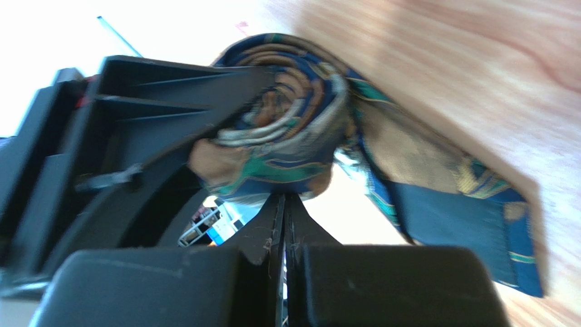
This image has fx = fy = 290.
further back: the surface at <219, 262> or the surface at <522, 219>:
the surface at <522, 219>
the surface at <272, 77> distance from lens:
0.140m
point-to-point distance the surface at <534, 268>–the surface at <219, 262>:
0.139m
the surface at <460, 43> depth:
0.087m
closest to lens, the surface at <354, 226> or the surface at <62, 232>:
the surface at <62, 232>
